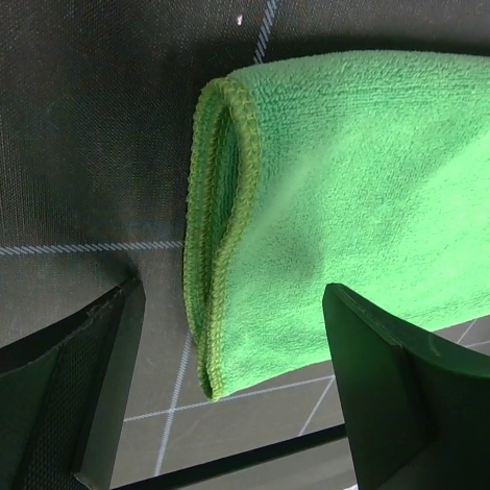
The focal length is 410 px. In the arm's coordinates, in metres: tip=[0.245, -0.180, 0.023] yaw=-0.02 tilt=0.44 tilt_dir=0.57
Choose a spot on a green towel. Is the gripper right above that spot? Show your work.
Green towel: pixel (406, 177)
Spot straight below the gripper: (232, 292)
Gap right in the picture: about 0.063 m
Gap up in the picture: about 0.038 m
Picture right, in the arm's axes = (cos(yaw), sin(yaw)) = (cos(-0.02), sin(-0.02)) = (1.000, -0.020)
Picture up, in the arm's axes = (-sin(yaw), cos(yaw)) = (0.020, 1.000)
Move = gap right * picture right + gap up * picture up = 0.063 * (1.000, -0.020) + 0.038 * (0.020, 1.000) = (0.064, 0.037) m
New position = tip + move = (0.245, -0.180) + (0.064, 0.037) = (0.309, -0.143) m
Distance to move = sqrt(0.064^2 + 0.037^2) = 0.074 m
Lined up (within 0.02 m)? 0.074 >= 0.02, so no
